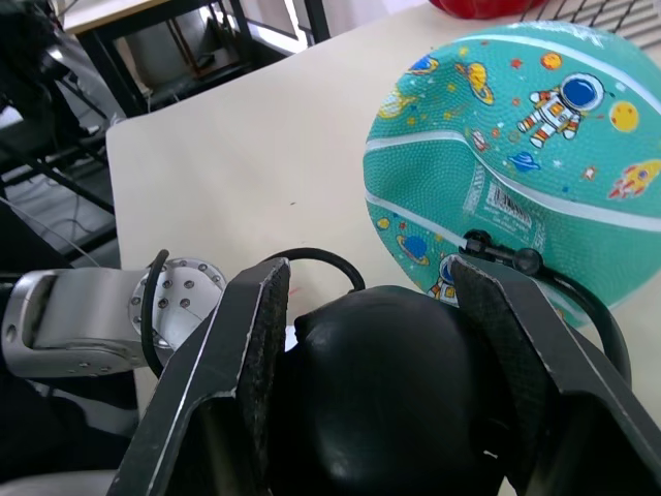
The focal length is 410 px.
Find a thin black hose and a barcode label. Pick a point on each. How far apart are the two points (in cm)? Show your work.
Thin black hose: at (152, 364), depth ≈ 22.4 cm
Barcode label: at (499, 200), depth ≈ 22.1 cm
Difference across the image ≈ 21.2 cm
Depth difference = 22.4 − 22.1 = 0.3 cm
Straight-line distance = √(difference across the image² + depth difference²) = √(21.2² + 0.3²) = 21.2 cm
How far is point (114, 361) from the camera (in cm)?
24.5
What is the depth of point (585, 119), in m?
0.168
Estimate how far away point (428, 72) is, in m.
0.211
